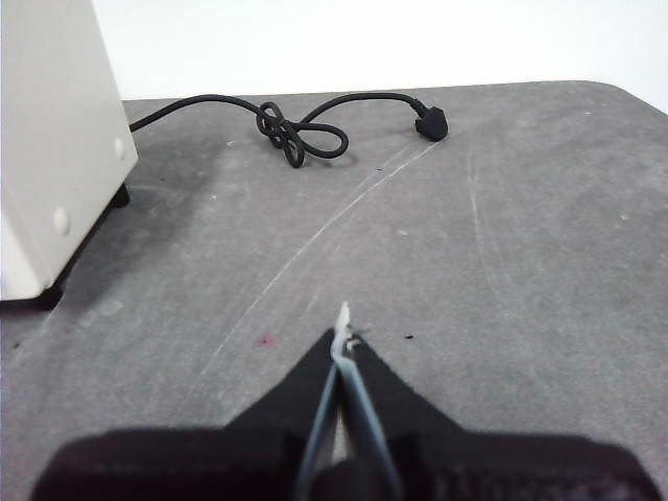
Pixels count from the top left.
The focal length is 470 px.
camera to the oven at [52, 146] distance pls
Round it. 30 centimetres
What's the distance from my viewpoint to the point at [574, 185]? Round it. 44 centimetres
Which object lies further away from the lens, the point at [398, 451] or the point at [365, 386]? the point at [365, 386]
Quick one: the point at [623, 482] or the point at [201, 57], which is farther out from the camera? the point at [201, 57]
